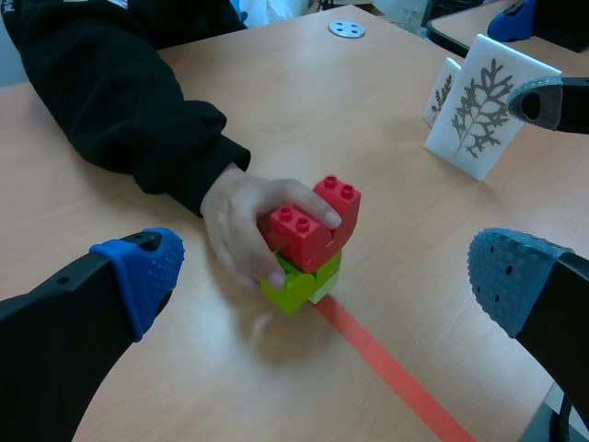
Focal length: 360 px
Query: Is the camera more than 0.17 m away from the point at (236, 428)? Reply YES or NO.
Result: YES.
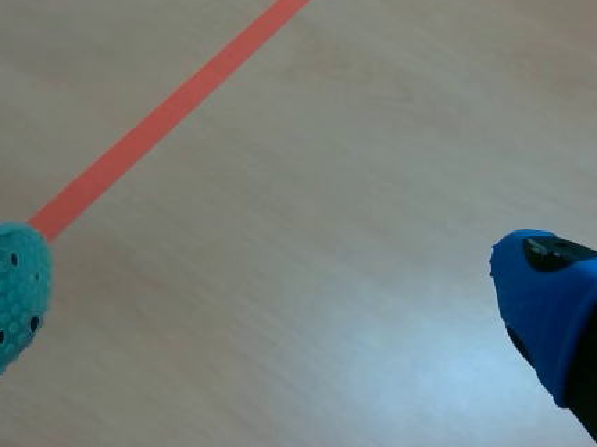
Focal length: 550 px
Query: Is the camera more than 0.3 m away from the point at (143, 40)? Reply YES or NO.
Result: YES.
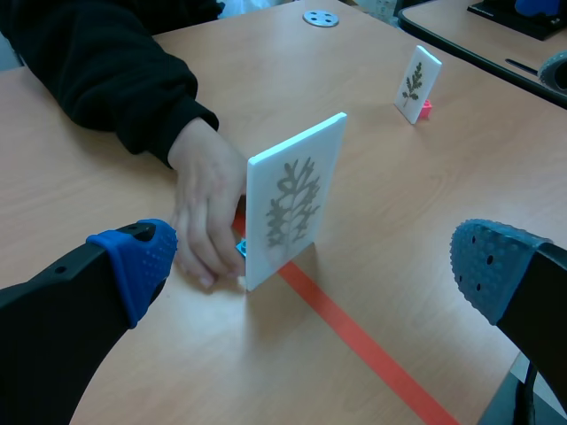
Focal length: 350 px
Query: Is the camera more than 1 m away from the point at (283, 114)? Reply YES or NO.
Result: NO.
